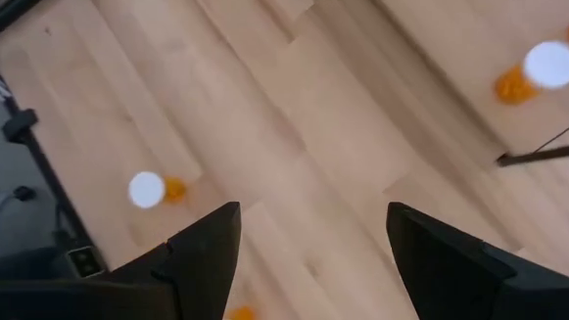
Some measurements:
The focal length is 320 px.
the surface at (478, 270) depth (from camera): 64 millimeters
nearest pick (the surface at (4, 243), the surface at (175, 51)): The surface at (175, 51)
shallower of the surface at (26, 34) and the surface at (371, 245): The surface at (371, 245)
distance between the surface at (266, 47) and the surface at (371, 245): 309 millimeters
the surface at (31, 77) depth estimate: 521 millimeters
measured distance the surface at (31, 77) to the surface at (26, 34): 78 millimeters
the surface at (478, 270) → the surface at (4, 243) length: 1895 millimeters
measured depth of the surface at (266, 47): 461 millimeters
